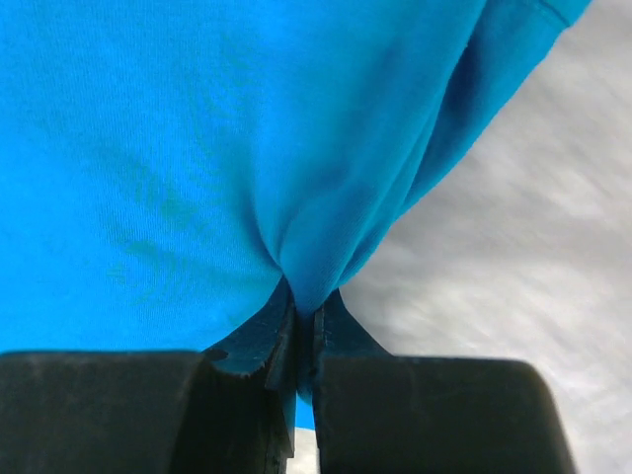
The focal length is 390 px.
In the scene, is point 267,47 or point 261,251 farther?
point 261,251

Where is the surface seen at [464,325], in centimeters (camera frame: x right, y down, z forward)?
(6.9, 4.4, 19.0)

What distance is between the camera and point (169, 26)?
0.106 m

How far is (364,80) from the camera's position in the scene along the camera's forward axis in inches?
4.61

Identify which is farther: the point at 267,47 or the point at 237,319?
the point at 237,319

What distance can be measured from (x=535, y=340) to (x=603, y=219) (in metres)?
0.075

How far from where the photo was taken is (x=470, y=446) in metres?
0.029

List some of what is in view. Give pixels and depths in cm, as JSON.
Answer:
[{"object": "blue cloth", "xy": [306, 297], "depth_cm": 11.4}]

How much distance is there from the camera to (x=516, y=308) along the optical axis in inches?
7.41

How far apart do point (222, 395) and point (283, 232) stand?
9.8 centimetres

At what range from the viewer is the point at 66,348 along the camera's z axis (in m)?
0.172

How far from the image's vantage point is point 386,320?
181 mm

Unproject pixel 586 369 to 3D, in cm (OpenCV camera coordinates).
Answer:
(15.4, 7.9, 22.6)

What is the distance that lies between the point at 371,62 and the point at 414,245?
74 mm

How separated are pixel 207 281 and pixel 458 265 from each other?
105 millimetres

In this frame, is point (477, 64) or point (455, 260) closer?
point (477, 64)

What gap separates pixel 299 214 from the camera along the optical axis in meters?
0.133

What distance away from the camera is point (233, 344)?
81 mm
